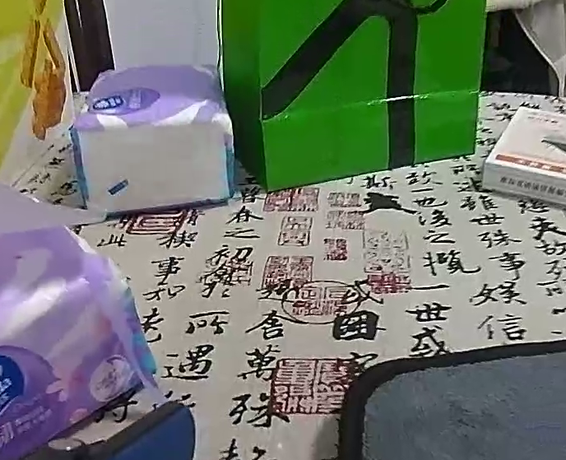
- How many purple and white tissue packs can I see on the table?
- Two
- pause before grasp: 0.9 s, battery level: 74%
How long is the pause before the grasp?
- 0.9 s
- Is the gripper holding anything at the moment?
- Nothing that can be seen
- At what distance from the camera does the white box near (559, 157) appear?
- 39.7 centimetres
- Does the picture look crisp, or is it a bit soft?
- It looks a bit soft and grainy, with fine details smeared.
